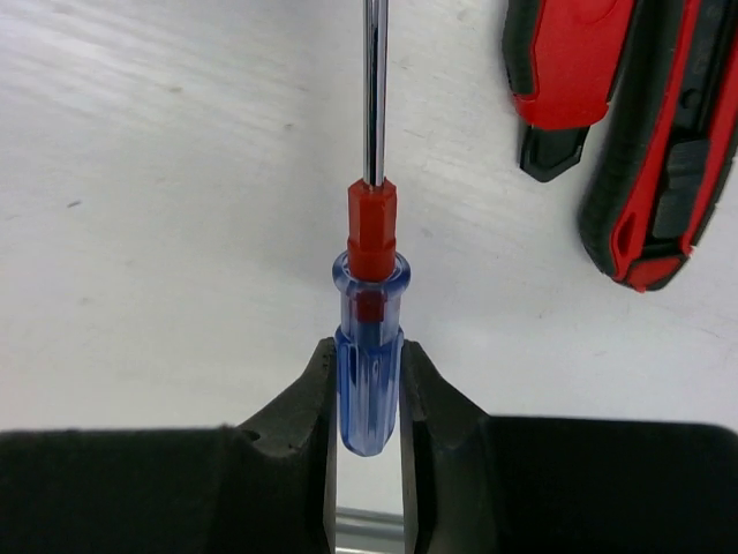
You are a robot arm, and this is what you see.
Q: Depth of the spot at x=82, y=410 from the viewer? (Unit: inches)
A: about 8.1 in
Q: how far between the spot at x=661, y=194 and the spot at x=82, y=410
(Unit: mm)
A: about 248 mm
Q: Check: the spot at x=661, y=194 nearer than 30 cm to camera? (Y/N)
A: Y
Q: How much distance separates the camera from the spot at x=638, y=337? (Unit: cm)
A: about 19.9 cm
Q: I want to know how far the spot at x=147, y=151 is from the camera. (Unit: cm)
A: about 14.3 cm
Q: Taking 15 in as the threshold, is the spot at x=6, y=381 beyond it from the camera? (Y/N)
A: N
